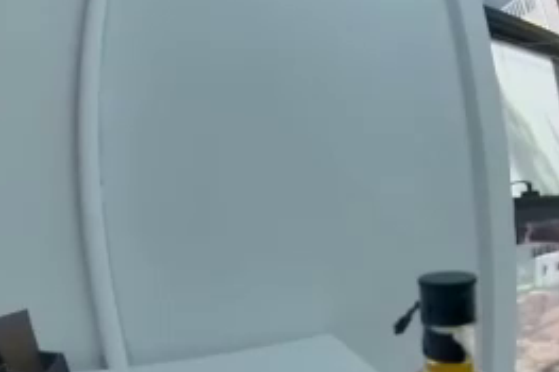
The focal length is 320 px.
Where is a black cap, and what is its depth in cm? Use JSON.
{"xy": [451, 290], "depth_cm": 15.6}
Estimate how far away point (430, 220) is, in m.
0.721
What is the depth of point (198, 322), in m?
0.582
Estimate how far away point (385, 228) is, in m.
0.689
